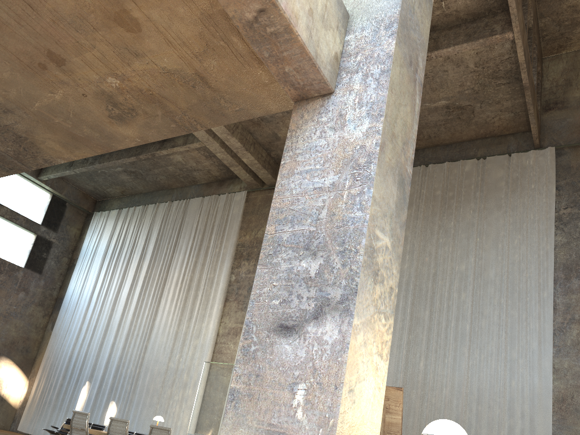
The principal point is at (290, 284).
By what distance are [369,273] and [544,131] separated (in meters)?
11.2

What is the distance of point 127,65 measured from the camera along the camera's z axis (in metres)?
4.34

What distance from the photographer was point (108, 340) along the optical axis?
1666 centimetres

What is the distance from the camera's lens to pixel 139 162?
1697 cm

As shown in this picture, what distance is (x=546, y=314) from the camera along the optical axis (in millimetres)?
10157

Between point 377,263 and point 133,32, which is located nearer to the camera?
point 377,263

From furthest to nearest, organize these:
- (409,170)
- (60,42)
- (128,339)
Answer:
(128,339)
(60,42)
(409,170)

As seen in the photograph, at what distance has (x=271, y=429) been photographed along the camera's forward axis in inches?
106

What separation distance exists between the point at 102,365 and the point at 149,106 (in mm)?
13225

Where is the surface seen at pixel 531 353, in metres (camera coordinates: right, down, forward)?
(4.85, 1.37, 10.00)

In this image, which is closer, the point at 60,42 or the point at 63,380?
the point at 60,42

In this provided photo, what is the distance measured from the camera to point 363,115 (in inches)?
126

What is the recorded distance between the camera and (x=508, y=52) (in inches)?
396

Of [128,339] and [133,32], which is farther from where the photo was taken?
[128,339]

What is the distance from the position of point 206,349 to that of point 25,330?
8.32m

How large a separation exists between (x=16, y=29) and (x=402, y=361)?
9.40 meters

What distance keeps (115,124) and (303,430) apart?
13.4 ft

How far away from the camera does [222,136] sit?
44.9ft

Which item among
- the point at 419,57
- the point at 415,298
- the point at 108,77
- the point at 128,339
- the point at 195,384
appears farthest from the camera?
the point at 128,339

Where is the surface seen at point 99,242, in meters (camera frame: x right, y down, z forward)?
(-7.32, -1.64, 19.13)

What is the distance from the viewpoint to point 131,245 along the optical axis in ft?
58.8

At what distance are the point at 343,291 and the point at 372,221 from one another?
1.60 ft

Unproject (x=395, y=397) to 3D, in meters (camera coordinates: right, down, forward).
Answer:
(0.73, 0.79, 3.47)
